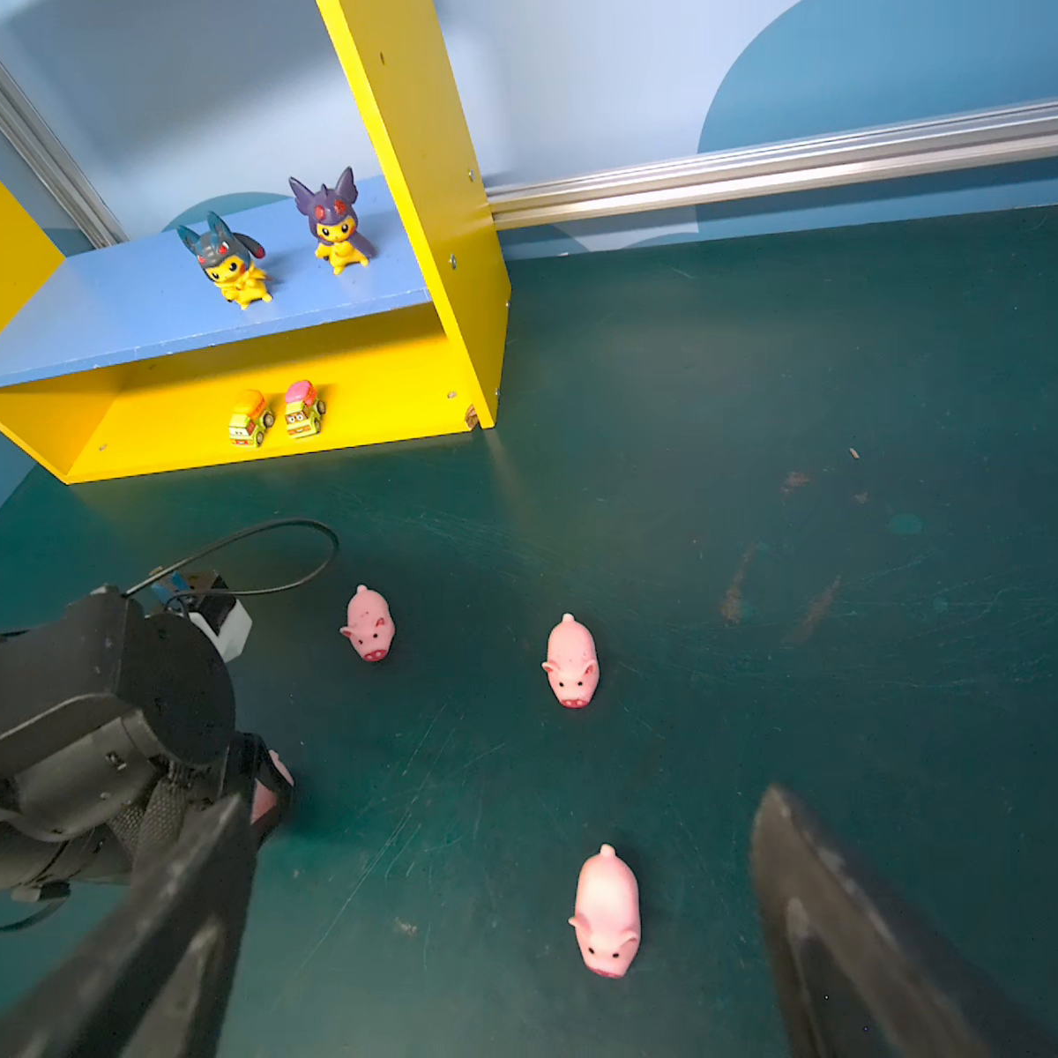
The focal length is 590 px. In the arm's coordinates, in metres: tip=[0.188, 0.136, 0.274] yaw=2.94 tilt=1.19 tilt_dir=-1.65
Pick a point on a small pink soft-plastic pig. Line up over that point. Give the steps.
Small pink soft-plastic pig: at (609, 909)
Going straight down, the gripper lands at: (639, 975)
Error right in the image ~ -0.009 m
Error up in the image ~ 0.023 m
Image right, in the arm's axes = (cos(yaw), sin(yaw)) = (cos(2.94), sin(2.94)) = (-0.980, 0.200)
Image up, in the arm's axes = (-sin(yaw), cos(yaw)) = (-0.200, -0.980)
Move = error right * image right + error up * image up = -0.009 * (-0.980, 0.200) + 0.023 * (-0.200, -0.980) = (0.004, -0.024) m
Goal = tip + move = (0.188, 0.136) + (0.004, -0.024) = (0.192, 0.112) m
Length of the move = sqrt(0.004**2 + (-0.024)**2) = 0.024 m
Lined up to begin with (within 0.02 m)? 0.024 >= 0.02, so no
